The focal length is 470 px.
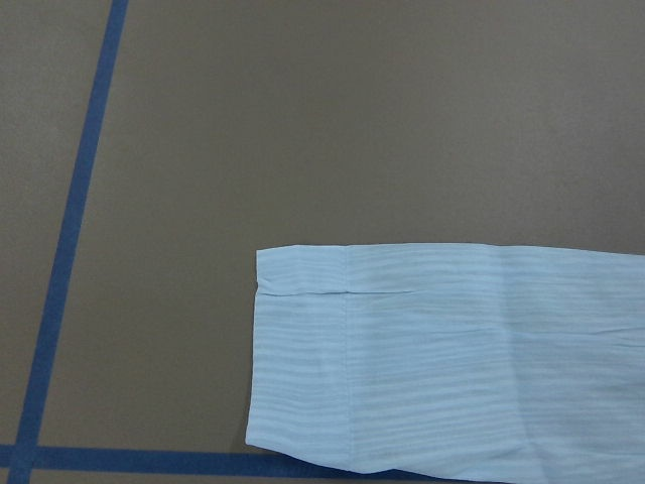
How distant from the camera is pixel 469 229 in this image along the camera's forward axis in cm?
26.9

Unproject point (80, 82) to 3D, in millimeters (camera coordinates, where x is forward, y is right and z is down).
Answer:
(278, -144, -97)

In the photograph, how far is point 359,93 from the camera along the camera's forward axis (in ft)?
0.956

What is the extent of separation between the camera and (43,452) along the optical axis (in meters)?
0.217

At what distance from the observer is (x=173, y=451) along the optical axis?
0.222 metres

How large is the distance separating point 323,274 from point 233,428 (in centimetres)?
8.8

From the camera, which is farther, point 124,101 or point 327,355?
point 124,101

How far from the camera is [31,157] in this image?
0.261m

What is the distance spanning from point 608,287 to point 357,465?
17.0 cm

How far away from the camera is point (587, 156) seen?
0.291 m

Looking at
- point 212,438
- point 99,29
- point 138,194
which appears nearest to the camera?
point 212,438

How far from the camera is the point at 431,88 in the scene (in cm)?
29.7

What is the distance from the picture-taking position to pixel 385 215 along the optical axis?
26.8 centimetres

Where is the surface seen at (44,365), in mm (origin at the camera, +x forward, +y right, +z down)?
(229, -136, 59)

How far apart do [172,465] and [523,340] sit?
0.187 m

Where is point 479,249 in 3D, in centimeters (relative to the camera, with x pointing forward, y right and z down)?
(26.4, 8.8, 0.3)

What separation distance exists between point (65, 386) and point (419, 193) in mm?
212

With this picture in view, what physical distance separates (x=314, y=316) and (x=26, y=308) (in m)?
0.146

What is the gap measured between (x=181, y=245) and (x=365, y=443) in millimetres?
138

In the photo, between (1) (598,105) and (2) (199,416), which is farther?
(1) (598,105)

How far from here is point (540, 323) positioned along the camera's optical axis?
253 millimetres

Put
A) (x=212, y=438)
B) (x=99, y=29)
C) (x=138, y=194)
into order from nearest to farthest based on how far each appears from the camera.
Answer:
(x=212, y=438) < (x=138, y=194) < (x=99, y=29)

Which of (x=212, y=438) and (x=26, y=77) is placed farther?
(x=26, y=77)
